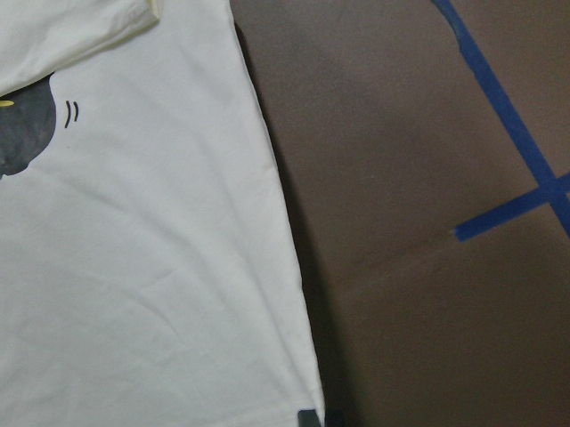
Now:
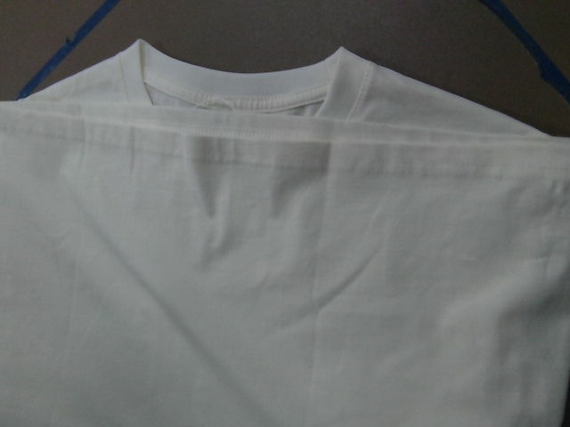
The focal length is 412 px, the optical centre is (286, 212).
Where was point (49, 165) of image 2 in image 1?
out of view
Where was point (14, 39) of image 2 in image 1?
out of view
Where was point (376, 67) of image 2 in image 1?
out of view
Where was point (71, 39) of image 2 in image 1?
out of view
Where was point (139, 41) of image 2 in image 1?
out of view
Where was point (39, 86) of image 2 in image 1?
out of view
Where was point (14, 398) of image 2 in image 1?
out of view
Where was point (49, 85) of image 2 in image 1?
out of view
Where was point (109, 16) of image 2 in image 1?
out of view
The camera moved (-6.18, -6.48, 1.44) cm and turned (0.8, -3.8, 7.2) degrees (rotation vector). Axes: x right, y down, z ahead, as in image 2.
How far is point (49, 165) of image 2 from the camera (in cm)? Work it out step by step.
Match in image 1: out of view, so can't triangulate
Estimated depth ≈ 35.2 cm
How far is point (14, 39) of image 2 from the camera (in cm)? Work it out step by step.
Match in image 1: out of view, so can't triangulate
Estimated depth ≈ 37.0 cm
